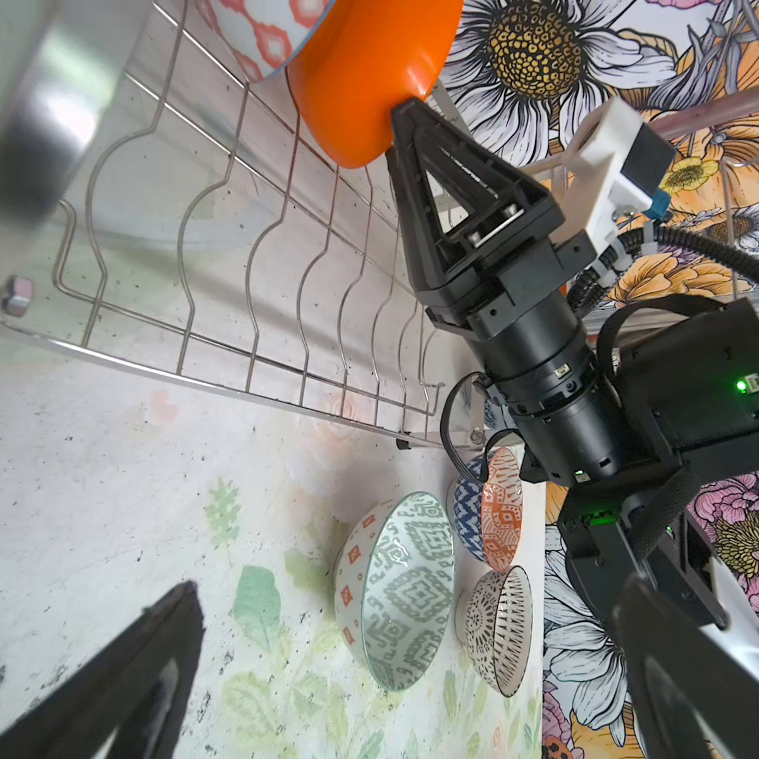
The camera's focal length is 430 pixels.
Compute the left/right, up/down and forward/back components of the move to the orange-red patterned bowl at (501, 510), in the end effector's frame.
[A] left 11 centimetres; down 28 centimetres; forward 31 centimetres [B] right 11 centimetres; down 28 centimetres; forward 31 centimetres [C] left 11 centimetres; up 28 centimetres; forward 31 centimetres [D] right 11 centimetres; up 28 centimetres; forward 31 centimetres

B

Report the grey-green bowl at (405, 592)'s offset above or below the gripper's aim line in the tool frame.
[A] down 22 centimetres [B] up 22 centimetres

A

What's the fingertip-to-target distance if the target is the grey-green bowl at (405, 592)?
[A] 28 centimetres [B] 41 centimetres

A

